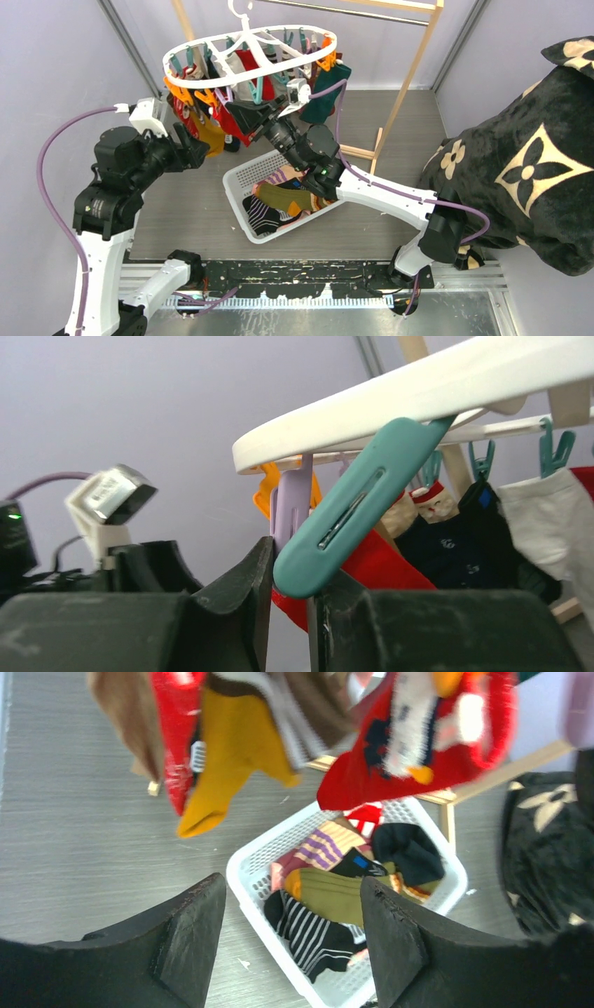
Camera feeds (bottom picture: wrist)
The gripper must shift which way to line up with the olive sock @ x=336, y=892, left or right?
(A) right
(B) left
A
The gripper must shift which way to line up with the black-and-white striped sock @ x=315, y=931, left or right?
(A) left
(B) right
B
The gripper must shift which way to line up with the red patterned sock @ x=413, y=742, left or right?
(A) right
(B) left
A
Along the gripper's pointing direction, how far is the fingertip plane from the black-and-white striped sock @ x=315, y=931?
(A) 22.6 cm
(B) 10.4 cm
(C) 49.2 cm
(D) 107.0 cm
B
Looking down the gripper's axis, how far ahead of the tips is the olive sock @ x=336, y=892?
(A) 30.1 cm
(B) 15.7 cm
B
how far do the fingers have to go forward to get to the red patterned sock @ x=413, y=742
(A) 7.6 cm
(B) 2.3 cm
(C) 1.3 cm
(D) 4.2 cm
B
